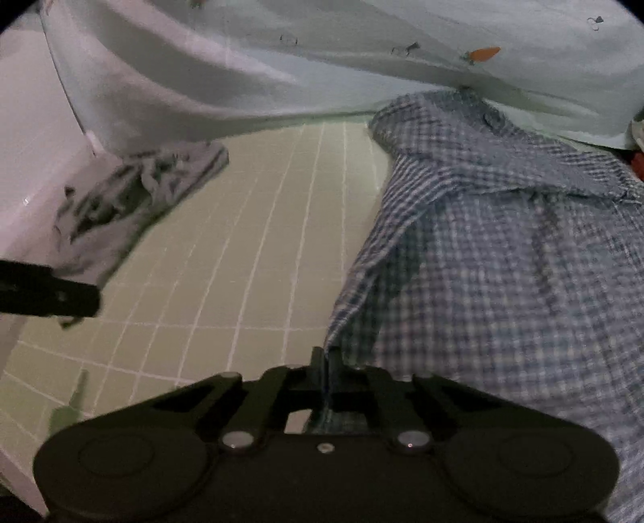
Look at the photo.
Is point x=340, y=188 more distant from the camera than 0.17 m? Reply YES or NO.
YES.
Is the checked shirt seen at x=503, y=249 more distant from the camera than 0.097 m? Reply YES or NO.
YES.
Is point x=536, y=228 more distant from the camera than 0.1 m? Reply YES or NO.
YES.
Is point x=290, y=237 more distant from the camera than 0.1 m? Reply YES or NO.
YES.
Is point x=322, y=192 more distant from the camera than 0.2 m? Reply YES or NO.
YES.
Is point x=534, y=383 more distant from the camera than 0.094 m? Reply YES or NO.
YES.
